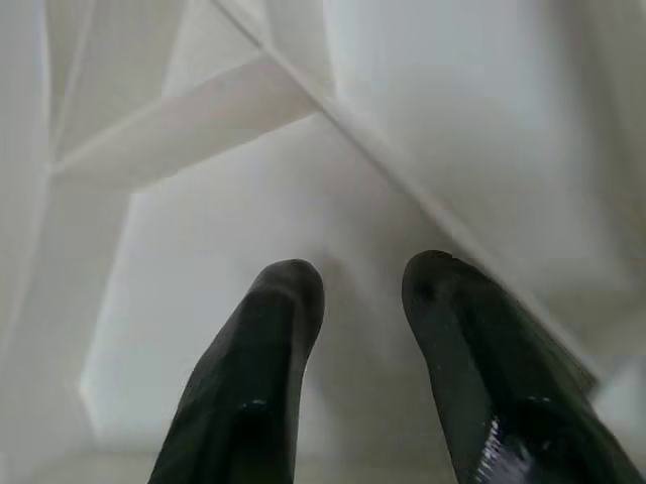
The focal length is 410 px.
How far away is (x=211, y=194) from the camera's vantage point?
13.6cm

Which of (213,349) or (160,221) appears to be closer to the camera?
(213,349)

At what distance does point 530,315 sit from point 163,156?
120 millimetres

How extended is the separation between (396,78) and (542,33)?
0.037 metres

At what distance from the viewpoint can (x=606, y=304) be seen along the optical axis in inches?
3.41

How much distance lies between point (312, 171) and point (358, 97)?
2.5 centimetres

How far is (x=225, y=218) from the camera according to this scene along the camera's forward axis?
13.3cm

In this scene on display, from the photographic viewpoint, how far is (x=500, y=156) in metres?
0.100

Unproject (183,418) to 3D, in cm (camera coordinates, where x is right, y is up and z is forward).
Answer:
(-2.1, -2.7, 6.1)

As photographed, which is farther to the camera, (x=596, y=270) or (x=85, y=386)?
(x=85, y=386)

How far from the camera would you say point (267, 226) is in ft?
0.413

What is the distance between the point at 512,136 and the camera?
0.329 ft

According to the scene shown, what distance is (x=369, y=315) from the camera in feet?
0.347

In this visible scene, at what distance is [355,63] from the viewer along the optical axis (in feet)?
0.387

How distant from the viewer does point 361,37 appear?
11.8cm

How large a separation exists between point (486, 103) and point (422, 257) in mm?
45

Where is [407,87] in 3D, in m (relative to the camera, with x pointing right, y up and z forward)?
(0.022, 0.042, 0.112)

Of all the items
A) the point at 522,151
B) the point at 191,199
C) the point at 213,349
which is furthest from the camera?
the point at 191,199

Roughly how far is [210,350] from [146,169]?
0.095m

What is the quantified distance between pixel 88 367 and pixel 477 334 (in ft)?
0.475

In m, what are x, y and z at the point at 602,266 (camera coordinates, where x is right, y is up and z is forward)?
(0.060, -0.005, 0.089)

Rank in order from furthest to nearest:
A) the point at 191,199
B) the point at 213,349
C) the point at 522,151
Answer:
1. the point at 191,199
2. the point at 522,151
3. the point at 213,349
